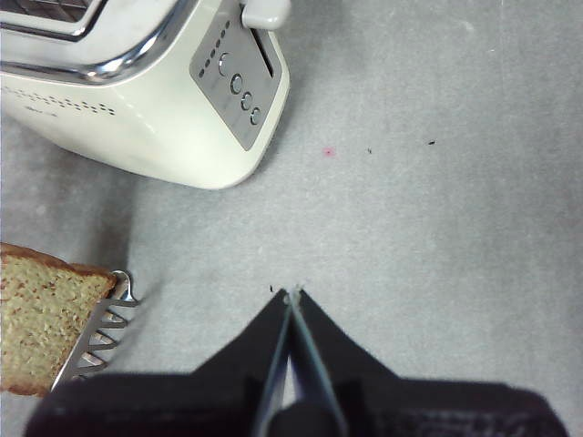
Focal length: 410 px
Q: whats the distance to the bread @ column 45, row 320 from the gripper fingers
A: about 10.3 inches
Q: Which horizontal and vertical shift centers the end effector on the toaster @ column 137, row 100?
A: left: 3.6 inches, then up: 2.0 inches
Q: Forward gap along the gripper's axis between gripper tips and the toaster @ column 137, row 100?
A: about 5.0 inches
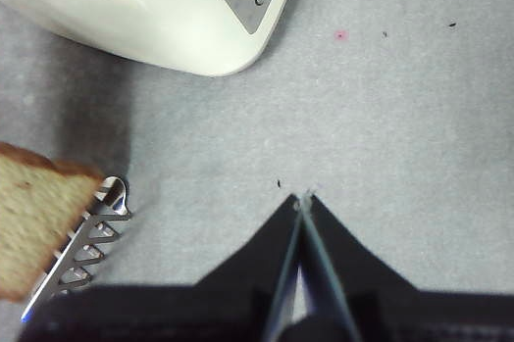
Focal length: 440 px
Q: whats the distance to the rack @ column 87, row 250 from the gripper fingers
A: about 11.6 inches
